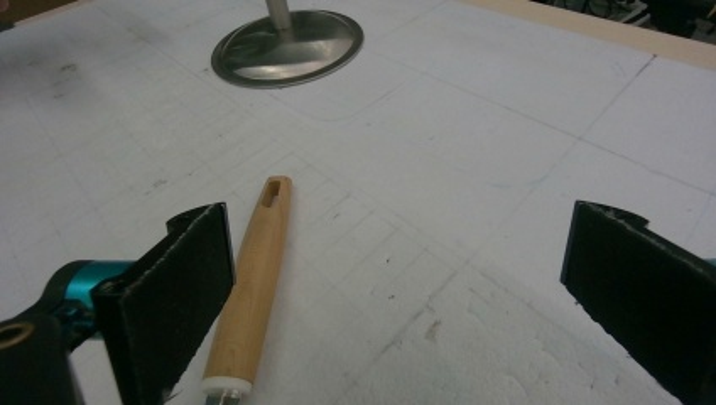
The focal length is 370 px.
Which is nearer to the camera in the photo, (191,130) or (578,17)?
(191,130)

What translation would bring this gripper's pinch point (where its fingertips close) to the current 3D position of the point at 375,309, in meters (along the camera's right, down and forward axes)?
(0.000, 0.044, 0.059)

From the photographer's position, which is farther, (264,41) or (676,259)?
(264,41)

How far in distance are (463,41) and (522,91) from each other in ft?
0.292

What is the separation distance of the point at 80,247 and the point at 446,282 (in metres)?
0.213

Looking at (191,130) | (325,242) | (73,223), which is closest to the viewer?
(325,242)

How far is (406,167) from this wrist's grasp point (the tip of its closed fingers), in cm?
12.4

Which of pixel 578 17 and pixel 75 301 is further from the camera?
pixel 578 17

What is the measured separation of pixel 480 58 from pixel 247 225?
0.229 metres

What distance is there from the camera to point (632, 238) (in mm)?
69

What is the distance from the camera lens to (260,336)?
15.9 cm

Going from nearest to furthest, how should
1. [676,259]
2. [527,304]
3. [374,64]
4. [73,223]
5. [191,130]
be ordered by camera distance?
[676,259]
[527,304]
[73,223]
[191,130]
[374,64]

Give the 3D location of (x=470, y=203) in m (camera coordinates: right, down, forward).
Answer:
(0.063, 0.001, 0.206)

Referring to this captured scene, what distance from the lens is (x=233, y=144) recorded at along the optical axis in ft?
0.871

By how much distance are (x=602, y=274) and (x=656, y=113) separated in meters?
0.217

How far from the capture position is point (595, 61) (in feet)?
0.903

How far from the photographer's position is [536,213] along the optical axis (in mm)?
195

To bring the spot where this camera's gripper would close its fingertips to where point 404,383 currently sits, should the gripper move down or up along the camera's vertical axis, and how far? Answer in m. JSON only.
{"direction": "down", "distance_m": 0.067}

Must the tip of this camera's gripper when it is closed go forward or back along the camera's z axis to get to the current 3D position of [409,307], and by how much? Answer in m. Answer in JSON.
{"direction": "forward", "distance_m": 0.058}

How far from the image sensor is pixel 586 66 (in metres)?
0.273

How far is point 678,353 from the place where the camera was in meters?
0.062

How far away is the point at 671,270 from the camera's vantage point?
62 millimetres

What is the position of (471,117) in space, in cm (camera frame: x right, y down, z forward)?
(8.0, -5.9, 25.5)

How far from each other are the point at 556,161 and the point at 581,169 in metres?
0.014

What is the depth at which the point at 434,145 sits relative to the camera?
0.241 m

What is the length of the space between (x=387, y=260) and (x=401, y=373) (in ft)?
0.183

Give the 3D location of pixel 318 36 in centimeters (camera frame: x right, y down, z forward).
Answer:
(-3.7, -15.5, 34.3)
